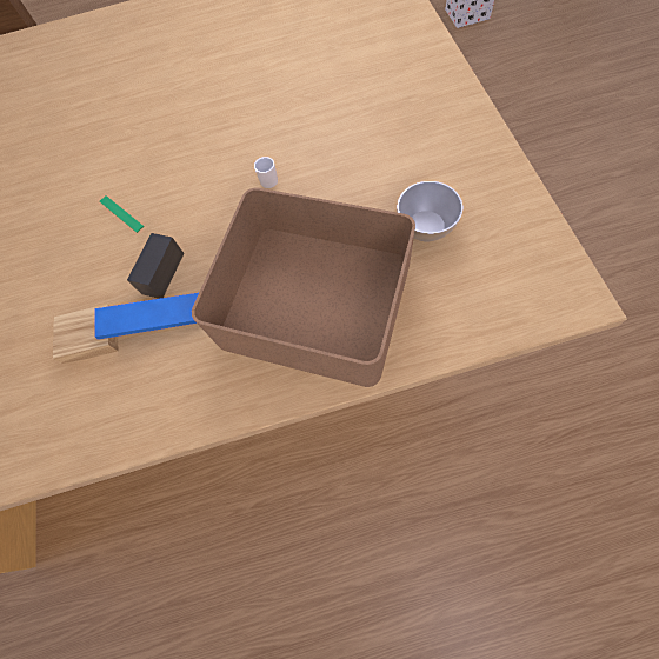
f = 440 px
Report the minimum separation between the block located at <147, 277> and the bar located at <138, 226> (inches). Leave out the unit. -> 2.7
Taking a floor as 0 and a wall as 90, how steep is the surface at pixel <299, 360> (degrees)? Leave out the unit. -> 90
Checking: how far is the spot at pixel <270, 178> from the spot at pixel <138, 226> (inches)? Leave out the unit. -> 10.2
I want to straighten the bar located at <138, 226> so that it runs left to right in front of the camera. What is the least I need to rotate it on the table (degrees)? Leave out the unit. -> 41
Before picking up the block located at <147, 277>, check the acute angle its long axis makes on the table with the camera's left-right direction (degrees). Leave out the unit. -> 74
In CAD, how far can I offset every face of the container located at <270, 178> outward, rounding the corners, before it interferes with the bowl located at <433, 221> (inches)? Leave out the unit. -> 9.3
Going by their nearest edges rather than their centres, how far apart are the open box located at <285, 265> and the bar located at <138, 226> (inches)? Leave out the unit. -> 8.6
